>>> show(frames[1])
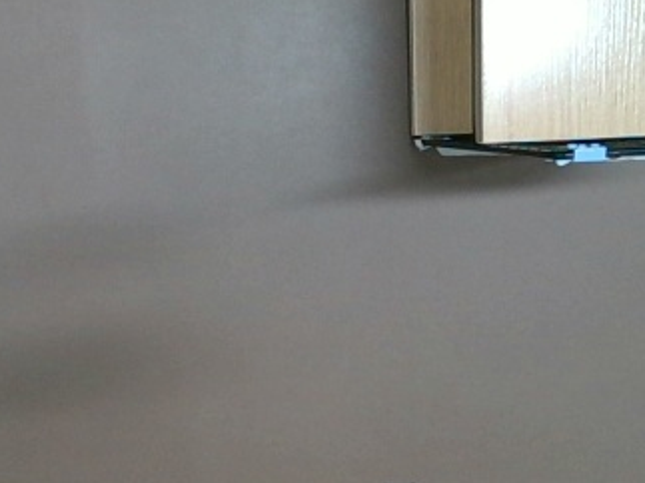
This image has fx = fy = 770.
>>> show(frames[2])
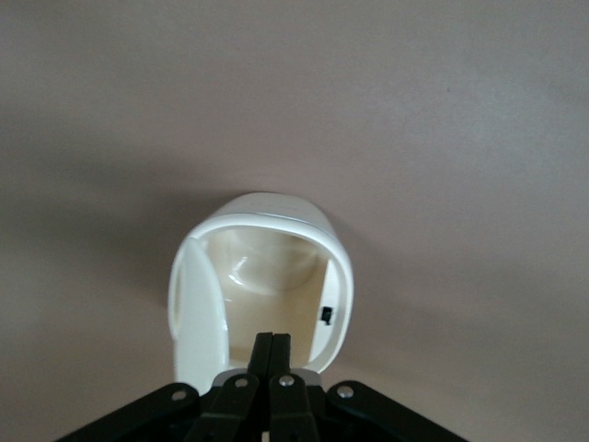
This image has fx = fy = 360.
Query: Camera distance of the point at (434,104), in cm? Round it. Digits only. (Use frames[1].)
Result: 60
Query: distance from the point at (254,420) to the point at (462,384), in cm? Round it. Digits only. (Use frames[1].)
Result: 17
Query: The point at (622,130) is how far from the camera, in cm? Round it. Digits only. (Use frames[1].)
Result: 49
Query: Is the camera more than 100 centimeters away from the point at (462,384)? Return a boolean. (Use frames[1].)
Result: false
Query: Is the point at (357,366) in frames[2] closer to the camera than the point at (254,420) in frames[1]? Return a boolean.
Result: true
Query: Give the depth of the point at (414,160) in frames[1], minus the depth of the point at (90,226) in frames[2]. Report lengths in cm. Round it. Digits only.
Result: 26
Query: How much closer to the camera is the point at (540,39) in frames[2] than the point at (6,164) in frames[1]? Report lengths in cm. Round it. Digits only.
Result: 25
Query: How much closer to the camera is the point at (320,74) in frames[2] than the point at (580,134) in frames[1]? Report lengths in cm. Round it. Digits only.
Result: 15
